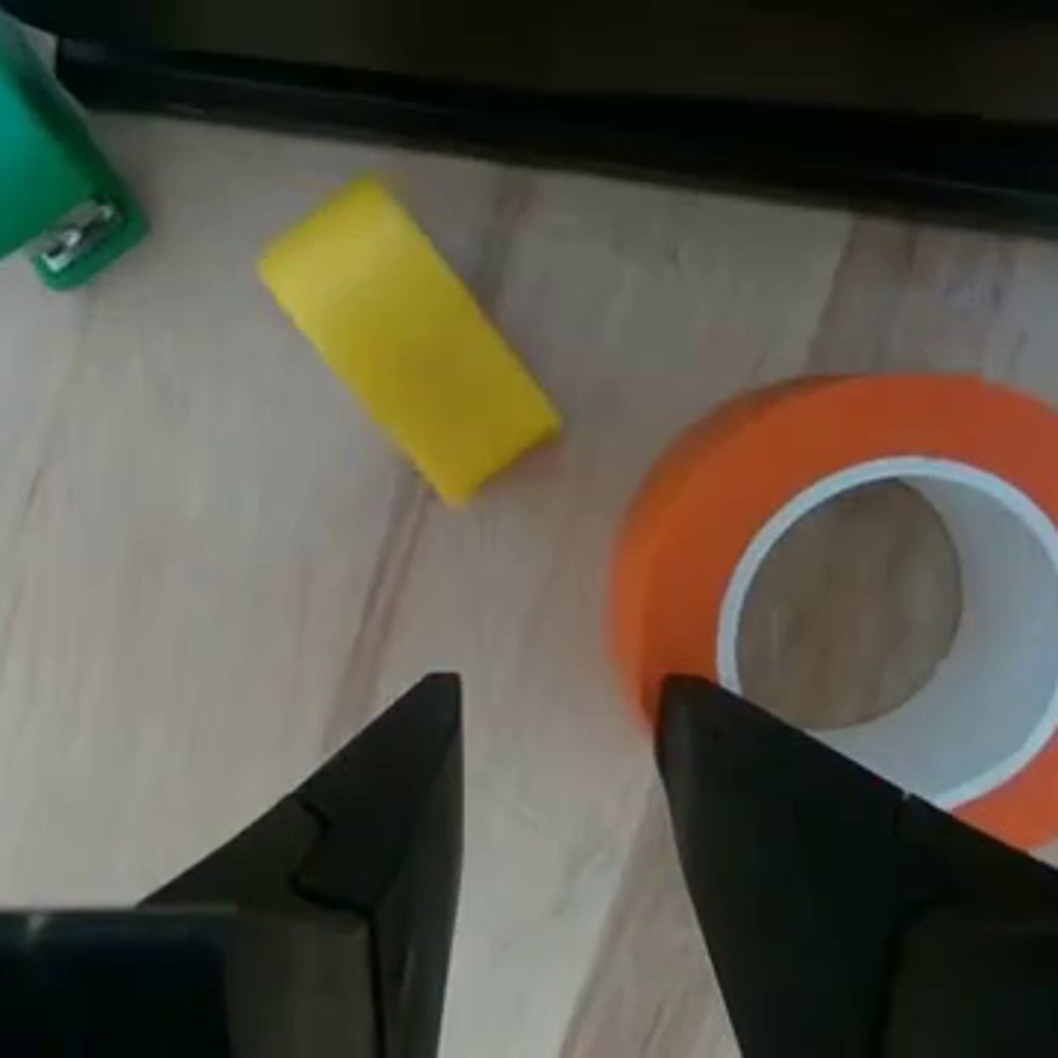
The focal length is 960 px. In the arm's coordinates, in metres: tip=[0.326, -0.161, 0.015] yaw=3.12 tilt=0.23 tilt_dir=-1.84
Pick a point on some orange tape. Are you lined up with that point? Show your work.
Orange tape: at (891, 592)
Going straight down, the gripper lands at: (536, 658)
Error right in the image: about 0.049 m
Error up in the image: about 0.009 m
Image right, in the arm's axes = (cos(yaw), sin(yaw)) = (cos(3.12), sin(3.12)) = (-1.000, 0.022)
Image up, in the arm's axes = (-sin(yaw), cos(yaw)) = (-0.022, -1.000)
Move = error right * image right + error up * image up = 0.049 * (-1.000, 0.022) + 0.009 * (-0.022, -1.000) = (-0.049, -0.008) m
Target = tip + move = (0.326, -0.161) + (-0.049, -0.008) = (0.277, -0.169) m
Distance to move = sqrt((-0.049)^2 + (-0.008)^2) = 0.050 m
Lined up (within 0.02 m)? 0.050 >= 0.02, so no
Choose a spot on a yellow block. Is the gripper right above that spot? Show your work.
Yellow block: at (407, 339)
Going straight down, the gripper lands at: (536, 658)
Error right in the image: about -0.017 m
Error up in the image: about 0.042 m
Image right, in the arm's axes = (cos(yaw), sin(yaw)) = (cos(3.12), sin(3.12)) = (-1.000, 0.022)
Image up, in the arm's axes = (-sin(yaw), cos(yaw)) = (-0.022, -1.000)
Move = error right * image right + error up * image up = -0.017 * (-1.000, 0.022) + 0.042 * (-0.022, -1.000) = (0.016, -0.042) m
Target = tip + move = (0.326, -0.161) + (0.016, -0.042) = (0.342, -0.203) m
Distance to move = sqrt(0.016^2 + (-0.042)^2) = 0.045 m
Lined up (within 0.02 m)? 0.045 >= 0.02, so no
